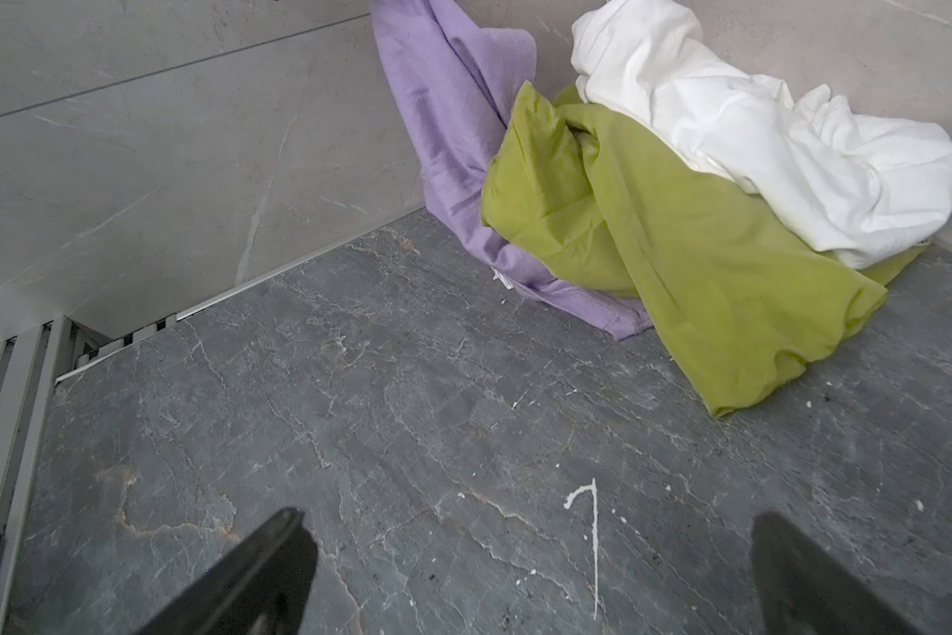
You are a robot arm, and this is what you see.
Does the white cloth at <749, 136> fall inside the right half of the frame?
yes

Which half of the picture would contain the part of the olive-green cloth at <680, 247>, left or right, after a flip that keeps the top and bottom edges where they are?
left

